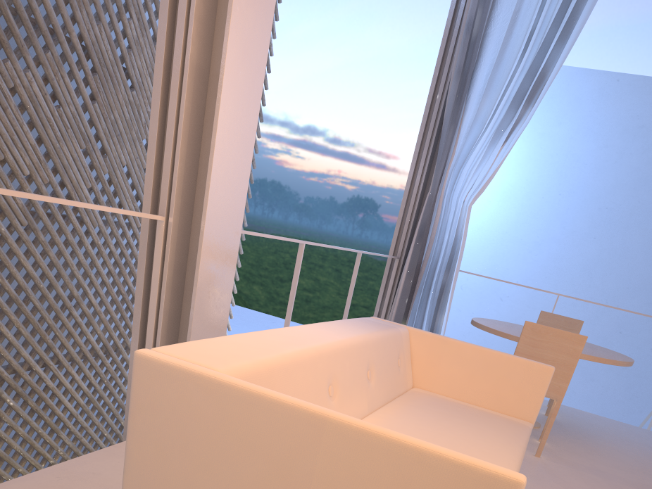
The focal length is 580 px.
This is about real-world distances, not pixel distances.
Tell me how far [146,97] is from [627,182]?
6.70 meters

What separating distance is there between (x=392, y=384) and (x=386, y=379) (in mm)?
53

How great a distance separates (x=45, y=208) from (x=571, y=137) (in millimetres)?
7292

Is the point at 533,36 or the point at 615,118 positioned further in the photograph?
the point at 615,118

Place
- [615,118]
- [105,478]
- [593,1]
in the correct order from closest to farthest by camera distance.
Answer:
[105,478], [593,1], [615,118]

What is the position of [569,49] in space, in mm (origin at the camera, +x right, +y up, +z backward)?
(994, 728, -2887)

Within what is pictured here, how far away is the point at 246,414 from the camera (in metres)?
0.67

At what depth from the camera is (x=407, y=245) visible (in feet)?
9.99

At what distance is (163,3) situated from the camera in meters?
1.34

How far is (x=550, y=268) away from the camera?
866cm

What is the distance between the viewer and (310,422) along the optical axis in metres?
0.64

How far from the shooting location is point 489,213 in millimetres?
9040

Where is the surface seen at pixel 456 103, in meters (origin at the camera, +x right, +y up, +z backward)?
(0.55, 0.54, -2.87)

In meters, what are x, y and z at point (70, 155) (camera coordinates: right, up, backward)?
(-1.26, 0.40, -3.25)

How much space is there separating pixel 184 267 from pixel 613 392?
830 centimetres

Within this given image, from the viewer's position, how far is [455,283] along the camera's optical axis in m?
2.96

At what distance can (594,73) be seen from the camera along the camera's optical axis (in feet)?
28.6

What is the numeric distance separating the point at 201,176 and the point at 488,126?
1.89 metres

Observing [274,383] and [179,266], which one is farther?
[179,266]

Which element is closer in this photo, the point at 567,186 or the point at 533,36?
the point at 533,36

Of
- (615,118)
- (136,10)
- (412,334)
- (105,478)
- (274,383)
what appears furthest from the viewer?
(615,118)

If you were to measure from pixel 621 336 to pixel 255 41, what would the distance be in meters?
8.18

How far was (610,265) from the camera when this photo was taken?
27.5ft
